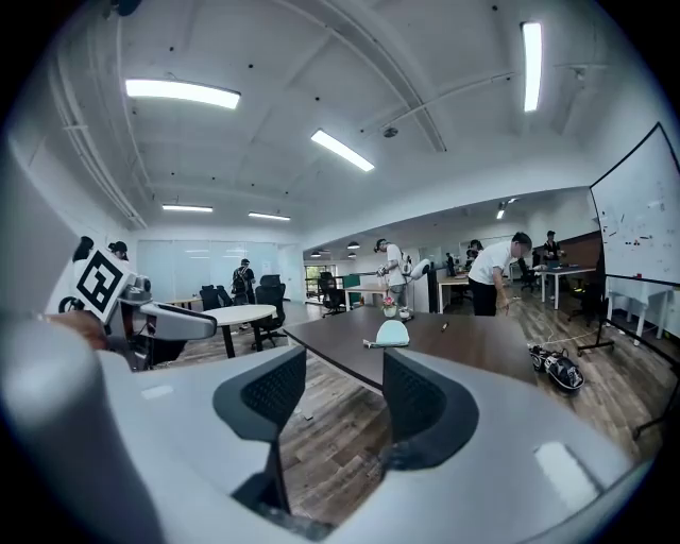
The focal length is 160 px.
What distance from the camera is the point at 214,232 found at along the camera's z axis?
4057 mm

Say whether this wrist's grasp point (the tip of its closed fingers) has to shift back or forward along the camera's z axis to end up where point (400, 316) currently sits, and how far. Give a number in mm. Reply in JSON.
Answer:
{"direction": "forward", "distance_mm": 937}

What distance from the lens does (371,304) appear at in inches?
153.11

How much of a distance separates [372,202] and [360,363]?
3.851 metres

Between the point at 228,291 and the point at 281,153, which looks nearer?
the point at 281,153

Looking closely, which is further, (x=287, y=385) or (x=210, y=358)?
(x=210, y=358)

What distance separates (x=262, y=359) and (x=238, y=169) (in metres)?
4.615

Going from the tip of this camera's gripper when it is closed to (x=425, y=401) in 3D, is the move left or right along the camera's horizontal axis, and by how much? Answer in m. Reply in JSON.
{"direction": "right", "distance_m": 0.045}

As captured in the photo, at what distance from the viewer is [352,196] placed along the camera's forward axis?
4.158 meters

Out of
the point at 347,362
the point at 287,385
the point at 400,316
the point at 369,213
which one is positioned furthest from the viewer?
the point at 369,213

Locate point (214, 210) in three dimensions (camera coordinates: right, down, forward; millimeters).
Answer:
(-4014, -1825, 4023)

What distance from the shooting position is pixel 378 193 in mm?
3595

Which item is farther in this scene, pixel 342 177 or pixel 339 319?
pixel 342 177

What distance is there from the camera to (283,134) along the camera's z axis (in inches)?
93.33

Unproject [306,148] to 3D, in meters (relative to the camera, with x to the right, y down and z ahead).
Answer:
(-0.766, -2.529, 2.827)

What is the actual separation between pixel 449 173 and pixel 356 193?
2.327 metres

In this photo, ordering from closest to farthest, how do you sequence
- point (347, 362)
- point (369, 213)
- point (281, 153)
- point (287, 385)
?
point (287, 385) < point (347, 362) < point (281, 153) < point (369, 213)

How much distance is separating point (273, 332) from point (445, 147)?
15.268 ft

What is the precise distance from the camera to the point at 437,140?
7.286 feet

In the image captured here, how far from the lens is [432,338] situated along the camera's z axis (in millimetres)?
644

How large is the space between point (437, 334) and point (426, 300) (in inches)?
99.99

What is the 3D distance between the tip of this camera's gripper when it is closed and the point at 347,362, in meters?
0.522

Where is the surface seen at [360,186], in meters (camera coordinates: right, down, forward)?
(0.456, -2.186, 3.921)

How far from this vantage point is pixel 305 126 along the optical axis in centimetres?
227.6

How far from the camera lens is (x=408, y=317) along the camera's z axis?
98.2 centimetres

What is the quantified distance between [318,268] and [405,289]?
4046mm

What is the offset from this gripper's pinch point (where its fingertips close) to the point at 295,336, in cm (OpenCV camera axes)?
(-26.1, 32.5, 74.1)
